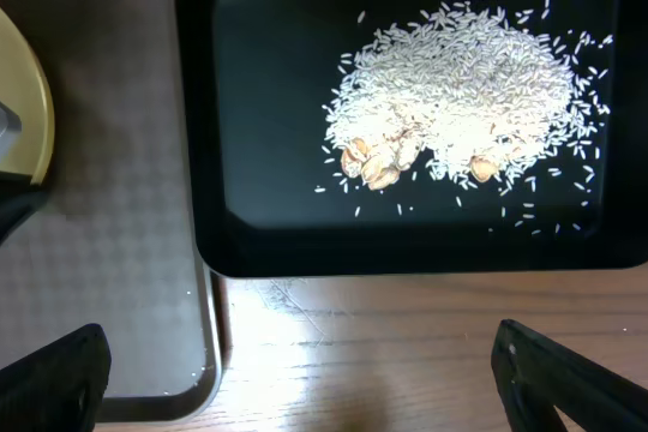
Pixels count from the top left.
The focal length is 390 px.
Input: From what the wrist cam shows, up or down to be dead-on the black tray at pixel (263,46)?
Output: Up, in the camera frame.
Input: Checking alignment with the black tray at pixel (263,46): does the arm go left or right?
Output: Should be left.
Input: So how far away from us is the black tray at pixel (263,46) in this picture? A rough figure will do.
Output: I'd estimate 25 cm.
